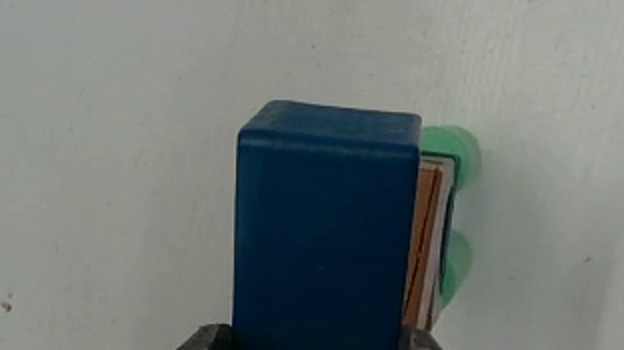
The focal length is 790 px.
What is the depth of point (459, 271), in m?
0.36
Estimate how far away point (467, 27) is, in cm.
34.8
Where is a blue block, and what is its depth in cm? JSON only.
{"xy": [327, 177], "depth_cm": 12.9}
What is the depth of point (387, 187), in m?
0.13
